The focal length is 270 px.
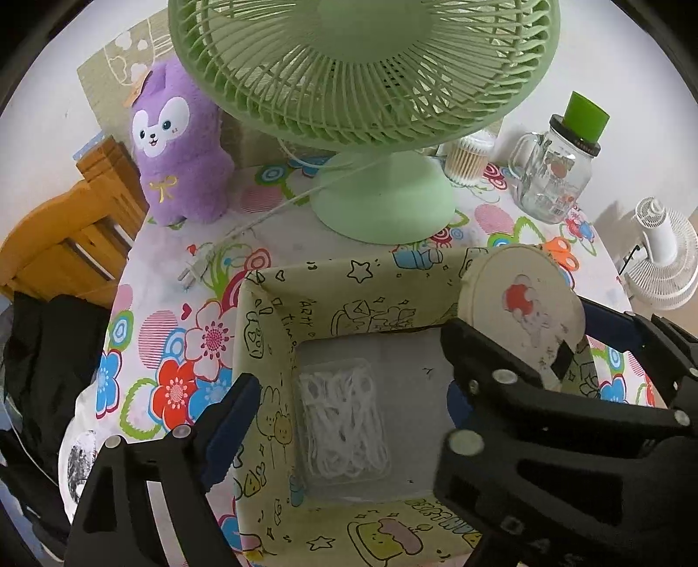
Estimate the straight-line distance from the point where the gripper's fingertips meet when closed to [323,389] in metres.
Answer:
0.056

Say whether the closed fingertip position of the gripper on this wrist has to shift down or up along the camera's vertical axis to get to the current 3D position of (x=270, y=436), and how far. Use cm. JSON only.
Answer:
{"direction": "down", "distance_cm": 3.3}

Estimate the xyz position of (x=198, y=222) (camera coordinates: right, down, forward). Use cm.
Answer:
(-19.4, -10.4, 28.8)

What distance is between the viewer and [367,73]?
0.091 metres

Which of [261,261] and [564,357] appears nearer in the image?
[564,357]

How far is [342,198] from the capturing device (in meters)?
0.275

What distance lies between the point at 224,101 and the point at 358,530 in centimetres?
26.2

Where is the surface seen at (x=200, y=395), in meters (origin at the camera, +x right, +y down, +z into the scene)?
(-0.134, 0.080, 0.199)

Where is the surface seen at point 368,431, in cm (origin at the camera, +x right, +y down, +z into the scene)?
(1.1, 8.5, 16.6)

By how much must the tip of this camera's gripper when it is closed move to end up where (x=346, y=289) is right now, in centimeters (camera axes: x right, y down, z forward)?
(-0.3, -4.3, 1.5)

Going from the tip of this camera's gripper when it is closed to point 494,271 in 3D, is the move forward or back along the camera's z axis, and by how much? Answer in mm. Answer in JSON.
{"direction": "back", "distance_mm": 25}

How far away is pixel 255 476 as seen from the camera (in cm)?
9.8

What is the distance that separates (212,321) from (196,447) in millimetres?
189

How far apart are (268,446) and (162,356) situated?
0.577 feet

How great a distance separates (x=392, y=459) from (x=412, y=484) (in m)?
0.027

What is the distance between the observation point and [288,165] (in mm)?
336

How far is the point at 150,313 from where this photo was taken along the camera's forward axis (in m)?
0.235

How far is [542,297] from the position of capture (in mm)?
105

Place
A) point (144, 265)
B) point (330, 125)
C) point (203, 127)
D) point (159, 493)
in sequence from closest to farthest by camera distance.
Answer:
1. point (330, 125)
2. point (159, 493)
3. point (203, 127)
4. point (144, 265)

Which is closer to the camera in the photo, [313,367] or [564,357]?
[564,357]

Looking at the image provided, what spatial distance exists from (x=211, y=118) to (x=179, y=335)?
0.231 meters

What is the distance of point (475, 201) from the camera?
298 millimetres

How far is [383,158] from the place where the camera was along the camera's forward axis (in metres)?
0.241

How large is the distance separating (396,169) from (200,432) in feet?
1.010

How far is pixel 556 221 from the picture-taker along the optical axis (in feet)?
0.908

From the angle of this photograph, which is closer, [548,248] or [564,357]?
[564,357]

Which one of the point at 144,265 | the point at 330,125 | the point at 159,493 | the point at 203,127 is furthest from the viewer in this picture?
the point at 144,265
